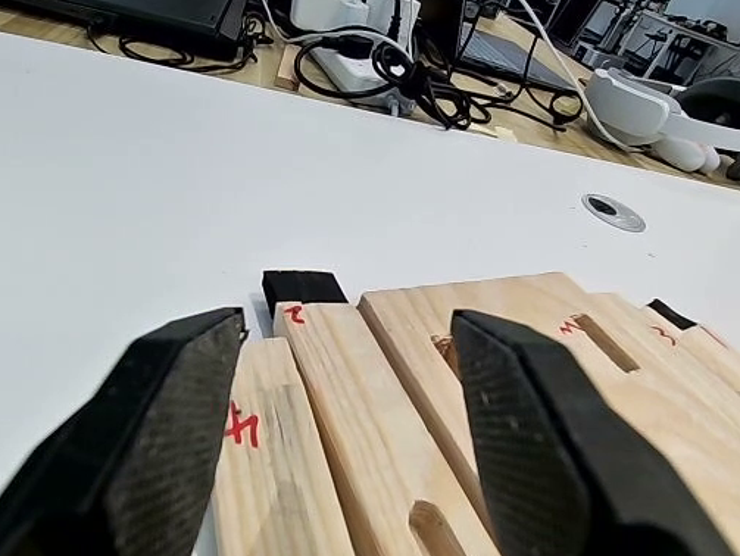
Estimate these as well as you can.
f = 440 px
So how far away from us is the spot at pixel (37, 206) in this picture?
The depth of the spot at pixel (37, 206) is 21.4 cm.
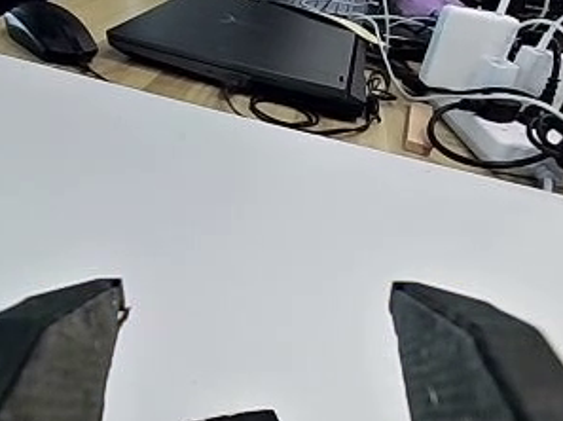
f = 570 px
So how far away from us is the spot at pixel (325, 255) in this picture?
The depth of the spot at pixel (325, 255) is 32.6 cm.
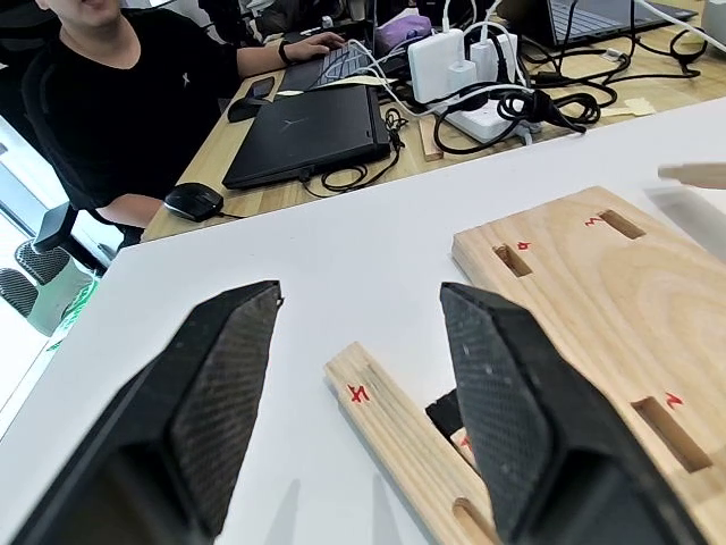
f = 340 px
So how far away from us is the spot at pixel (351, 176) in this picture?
The depth of the spot at pixel (351, 176) is 48.7 cm.
